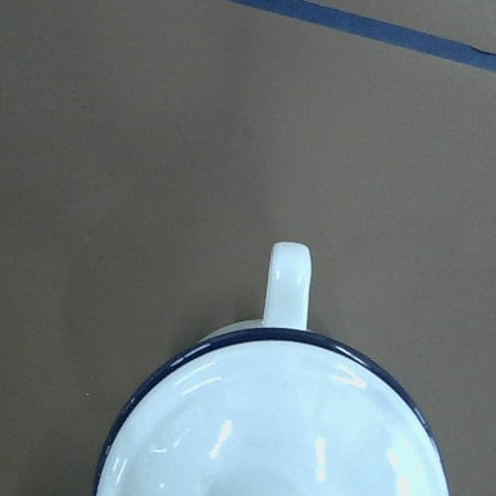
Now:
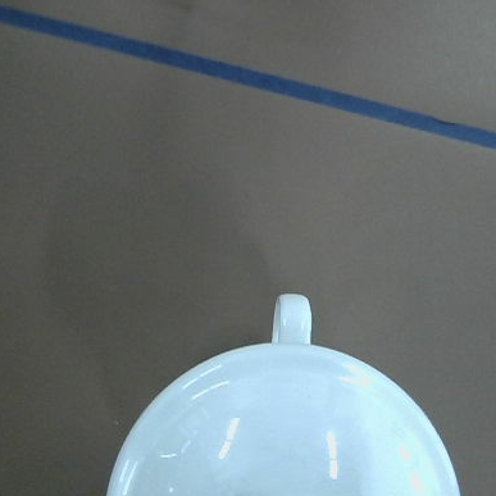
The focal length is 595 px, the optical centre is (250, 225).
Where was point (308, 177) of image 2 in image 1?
[320, 115]
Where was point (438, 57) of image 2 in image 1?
out of view
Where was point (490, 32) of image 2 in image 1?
out of view
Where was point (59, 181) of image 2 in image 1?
[28, 116]
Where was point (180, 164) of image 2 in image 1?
[169, 98]
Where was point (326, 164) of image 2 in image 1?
[342, 101]
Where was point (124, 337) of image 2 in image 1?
[101, 299]
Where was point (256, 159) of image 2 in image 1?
[260, 93]
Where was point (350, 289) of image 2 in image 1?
[368, 248]
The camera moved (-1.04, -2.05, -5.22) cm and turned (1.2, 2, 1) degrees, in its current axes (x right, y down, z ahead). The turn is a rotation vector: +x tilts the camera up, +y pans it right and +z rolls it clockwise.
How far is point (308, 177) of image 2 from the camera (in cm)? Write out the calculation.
Match in image 1: (320, 115)
Lens distortion: small
With the camera's turn undone = (320, 115) rotated by (-1.2, -2, -1) degrees = (297, 127)
Parallax in y = 127 - 177 = -50 px
Pixels from centre = 127 - 225 = -98 px
Depth = (focal length * move down - pixels from centre * move ahead) / parallax = (595 * (-2.05) - (-98) * (-5.22)) / (-50) = (-1219.75 - 511.56) / (-50) = -1731.31 / (-50) = 34.6 cm
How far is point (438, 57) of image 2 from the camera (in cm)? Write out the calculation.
Match in image 1: out of view, so can't triangulate
Depth ≈ 35.6 cm
